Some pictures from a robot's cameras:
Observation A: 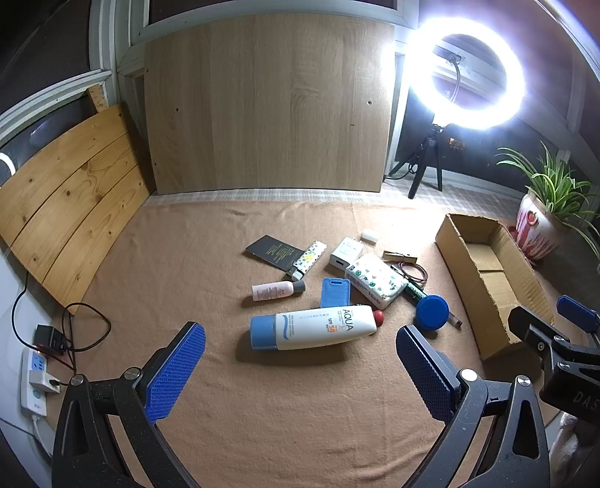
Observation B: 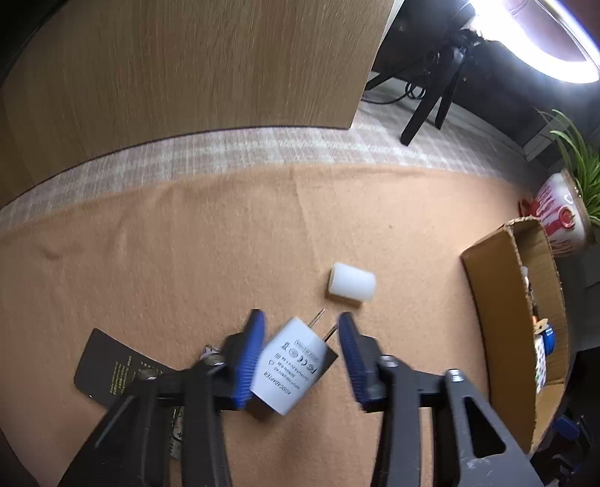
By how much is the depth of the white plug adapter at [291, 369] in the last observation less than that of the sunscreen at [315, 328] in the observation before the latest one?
13.5 centimetres.
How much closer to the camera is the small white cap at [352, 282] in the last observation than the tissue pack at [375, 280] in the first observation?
14.9 centimetres.
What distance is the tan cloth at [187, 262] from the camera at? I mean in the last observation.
13.7 centimetres.
